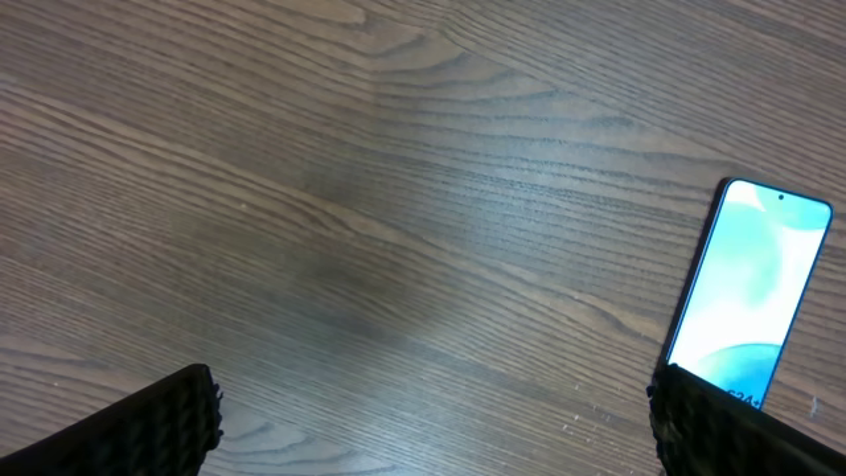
Query: Is the phone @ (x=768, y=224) right of the gripper or left of it?
Result: right
Query: Quick check: fingertips to the phone, along the approach axis, how far in cm? Round it. Digits only.
Result: 19
